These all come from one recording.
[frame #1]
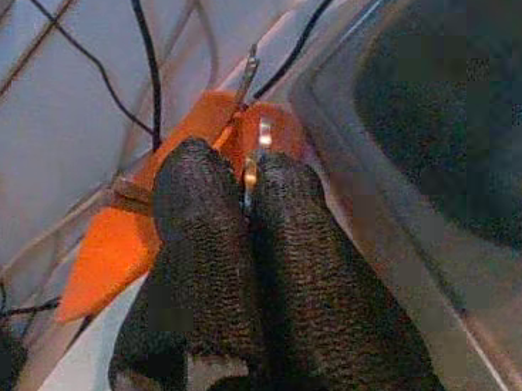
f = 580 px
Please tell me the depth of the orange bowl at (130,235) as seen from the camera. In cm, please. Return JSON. {"value_cm": 40.9}
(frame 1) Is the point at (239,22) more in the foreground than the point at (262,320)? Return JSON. {"value": false}
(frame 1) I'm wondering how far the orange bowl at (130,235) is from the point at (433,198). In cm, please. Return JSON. {"value_cm": 23.0}
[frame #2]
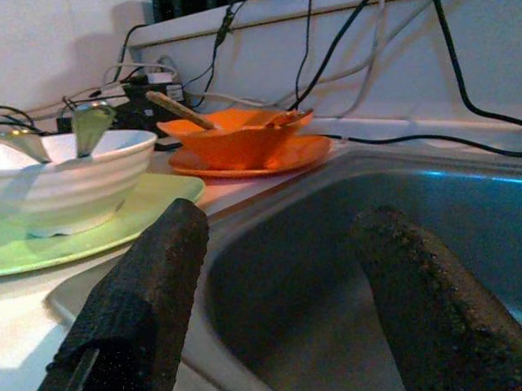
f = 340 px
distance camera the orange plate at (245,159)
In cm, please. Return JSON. {"value_cm": 38.3}
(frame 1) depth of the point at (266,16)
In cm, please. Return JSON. {"value_cm": 49.4}
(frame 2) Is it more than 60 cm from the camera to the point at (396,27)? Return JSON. {"value": false}
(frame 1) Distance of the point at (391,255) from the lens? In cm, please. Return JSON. {"value_cm": 23.4}
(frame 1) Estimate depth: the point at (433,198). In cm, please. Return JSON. {"value_cm": 25.4}
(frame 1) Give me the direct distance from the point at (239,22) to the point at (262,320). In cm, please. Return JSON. {"value_cm": 45.4}
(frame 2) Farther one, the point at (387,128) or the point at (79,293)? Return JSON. {"value": "point at (387,128)"}
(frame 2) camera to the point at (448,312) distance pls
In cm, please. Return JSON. {"value_cm": 6.2}
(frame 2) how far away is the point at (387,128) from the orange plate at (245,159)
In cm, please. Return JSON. {"value_cm": 21.9}
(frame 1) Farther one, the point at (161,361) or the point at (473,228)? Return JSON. {"value": "point at (473,228)"}
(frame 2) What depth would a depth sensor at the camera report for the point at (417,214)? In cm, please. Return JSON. {"value_cm": 38.2}
